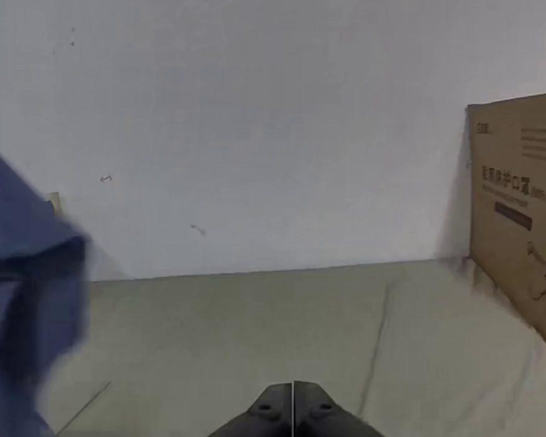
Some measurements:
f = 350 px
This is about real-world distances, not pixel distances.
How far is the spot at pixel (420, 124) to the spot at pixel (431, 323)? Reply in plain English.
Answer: The actual distance between the spot at pixel (420, 124) and the spot at pixel (431, 323) is close to 62.9 cm.
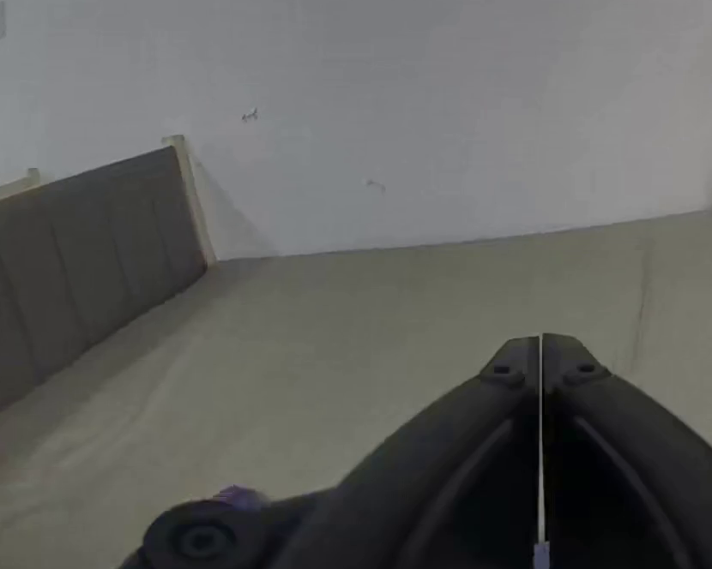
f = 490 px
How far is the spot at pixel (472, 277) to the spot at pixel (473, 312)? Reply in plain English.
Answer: The actual distance between the spot at pixel (472, 277) and the spot at pixel (473, 312) is close to 15.3 cm.
